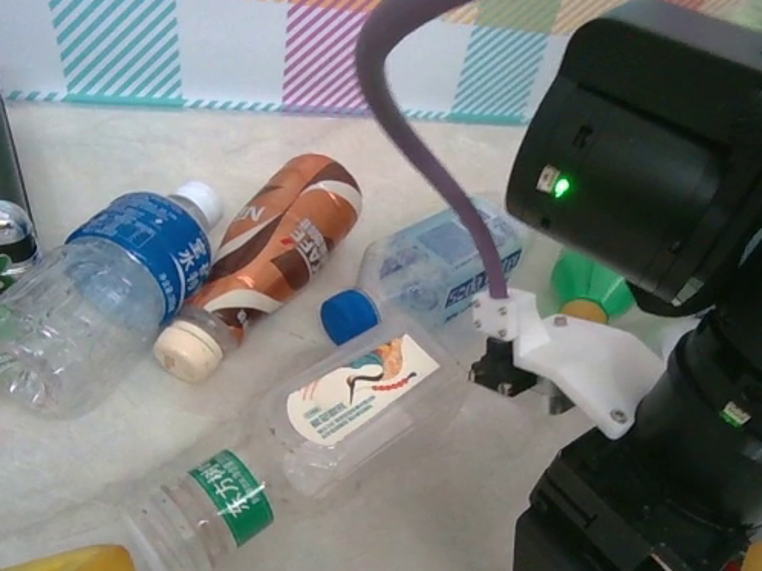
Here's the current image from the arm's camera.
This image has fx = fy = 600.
Does the white cap located at (x=187, y=351) measure wider than 0.8 inches across? Return a boolean.
true
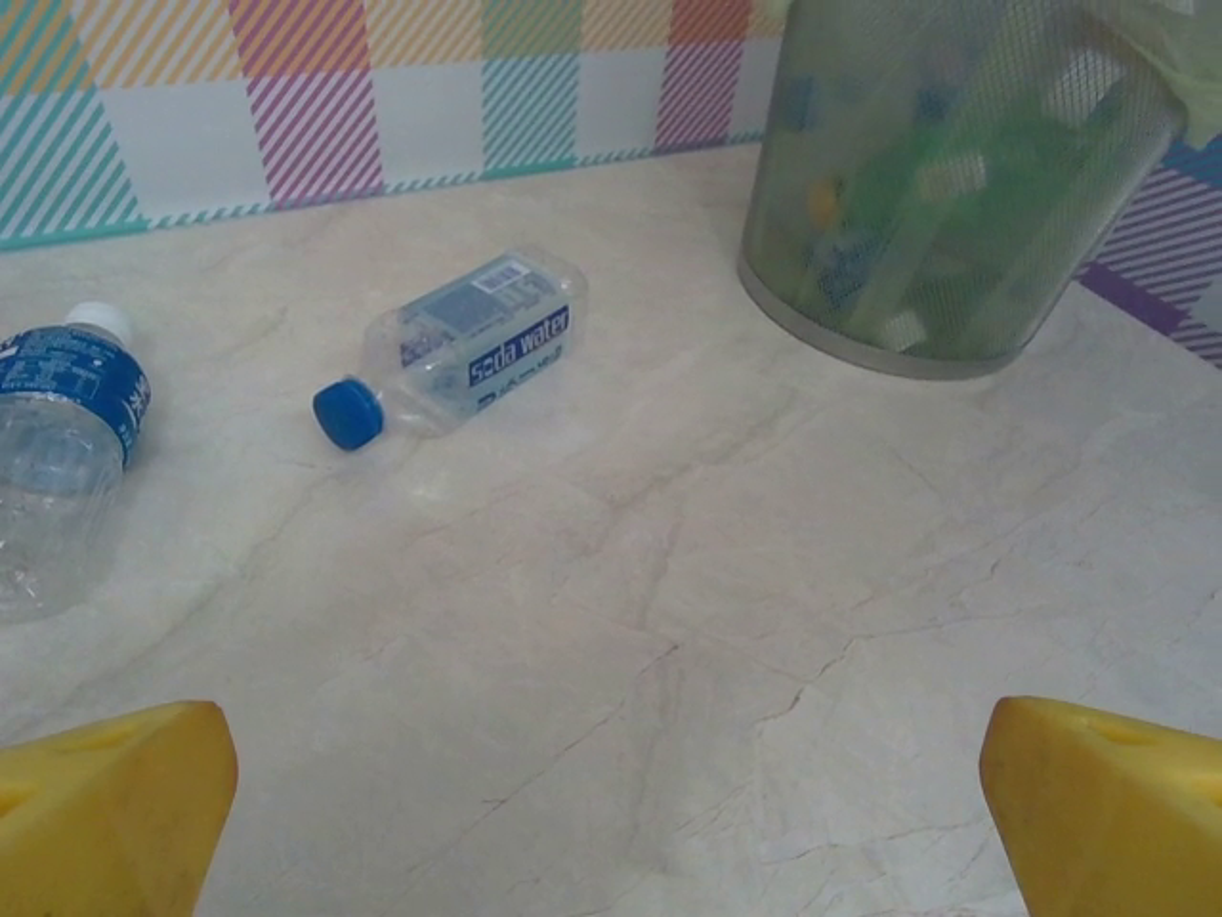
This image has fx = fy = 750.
Does the bottle located at (x=443, y=354) measure wider than 1 inch across? Return a boolean.
true
